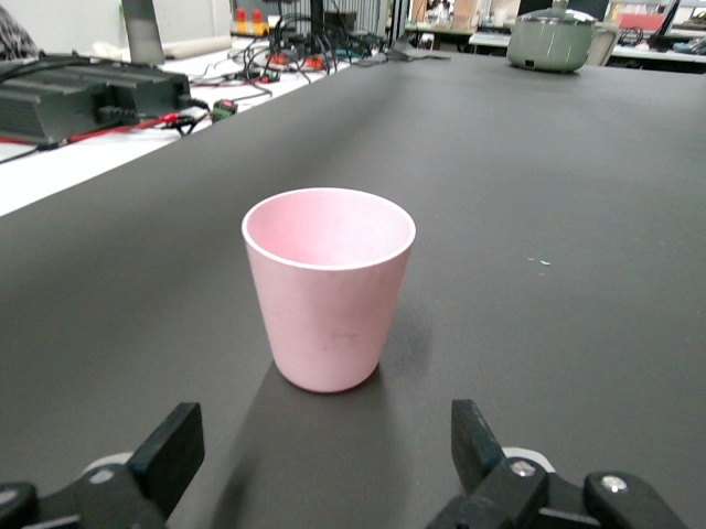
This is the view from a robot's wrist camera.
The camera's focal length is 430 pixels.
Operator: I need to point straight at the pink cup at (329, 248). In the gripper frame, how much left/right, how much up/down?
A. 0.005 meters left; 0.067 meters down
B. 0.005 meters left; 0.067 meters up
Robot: B. 0.005 meters left; 0.067 meters up
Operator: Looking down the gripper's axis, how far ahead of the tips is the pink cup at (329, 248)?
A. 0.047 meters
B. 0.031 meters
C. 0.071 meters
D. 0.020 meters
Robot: C. 0.071 meters
